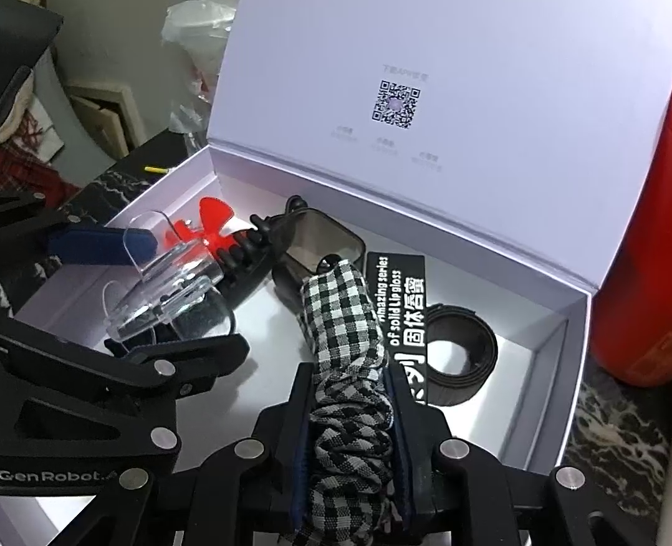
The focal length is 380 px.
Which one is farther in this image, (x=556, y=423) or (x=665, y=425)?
(x=665, y=425)

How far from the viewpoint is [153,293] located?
6.01 inches

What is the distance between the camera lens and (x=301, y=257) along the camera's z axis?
17.4 centimetres

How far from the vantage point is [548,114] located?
0.417ft

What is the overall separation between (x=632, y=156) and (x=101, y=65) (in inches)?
38.23

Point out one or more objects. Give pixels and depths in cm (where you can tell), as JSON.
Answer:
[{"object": "black ring", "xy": [462, 353]}, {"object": "black lip-gloss carton", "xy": [409, 310], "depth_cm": 15.0}, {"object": "open white gift box", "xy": [558, 359], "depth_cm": 14.1}, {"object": "black-and-white checked scrunchie", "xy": [346, 384], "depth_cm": 9.7}]

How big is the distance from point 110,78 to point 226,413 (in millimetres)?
868

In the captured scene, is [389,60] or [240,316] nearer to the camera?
[389,60]

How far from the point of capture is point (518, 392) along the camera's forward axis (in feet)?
0.551

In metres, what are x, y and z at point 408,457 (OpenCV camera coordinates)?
(0.015, 0.040, 0.076)

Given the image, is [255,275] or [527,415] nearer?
[527,415]

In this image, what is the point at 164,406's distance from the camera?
9.8 cm

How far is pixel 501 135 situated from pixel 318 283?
95 millimetres

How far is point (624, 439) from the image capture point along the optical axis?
14.8 cm

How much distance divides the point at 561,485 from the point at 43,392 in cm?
12.0

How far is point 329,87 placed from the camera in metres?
0.168

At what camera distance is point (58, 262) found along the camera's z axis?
23.8cm

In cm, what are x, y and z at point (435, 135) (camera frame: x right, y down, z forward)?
(4.2, -5.9, 15.3)
